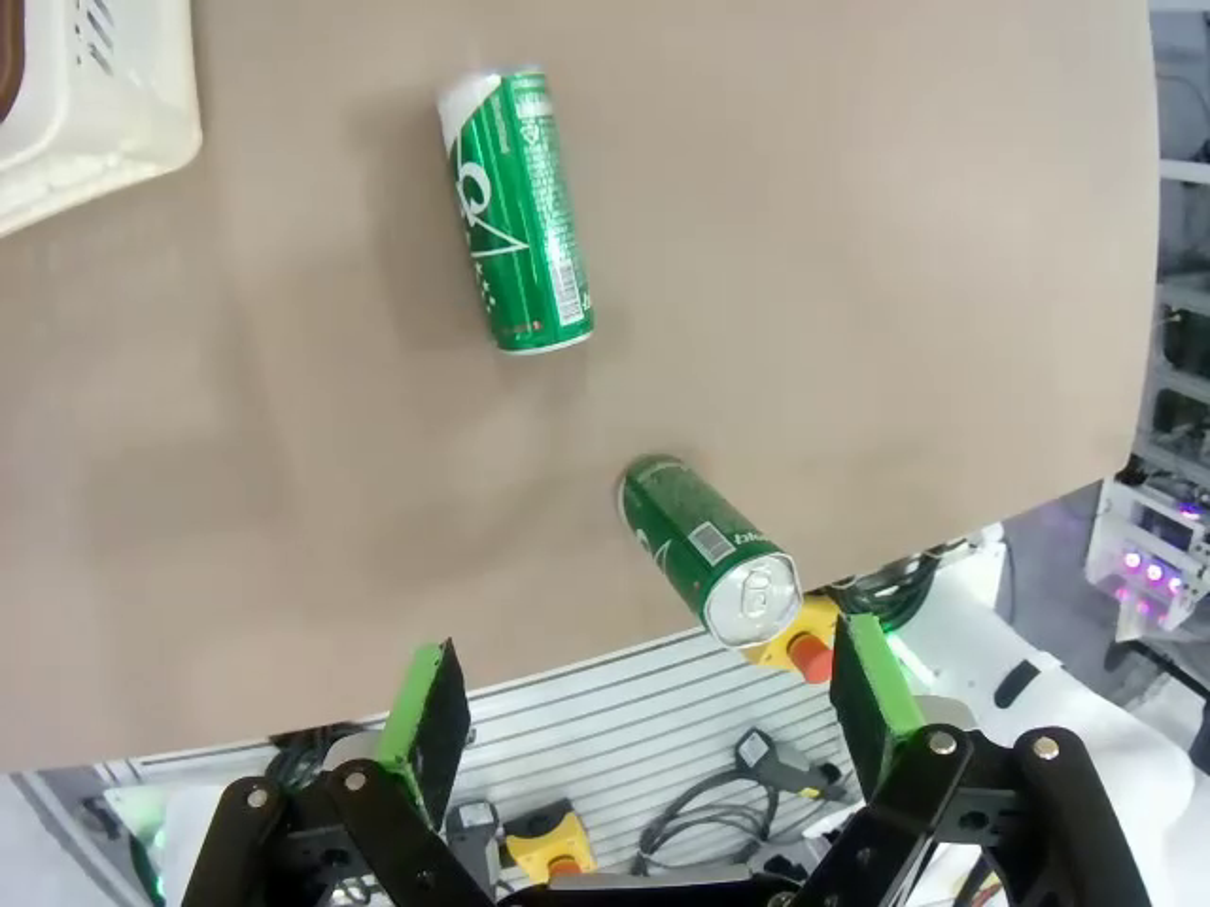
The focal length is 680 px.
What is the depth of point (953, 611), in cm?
64.6
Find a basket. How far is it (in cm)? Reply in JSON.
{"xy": [103, 118], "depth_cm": 22.4}
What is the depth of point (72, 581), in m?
0.311
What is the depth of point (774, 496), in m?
0.533
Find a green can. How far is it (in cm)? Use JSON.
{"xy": [498, 114], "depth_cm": 28.1}
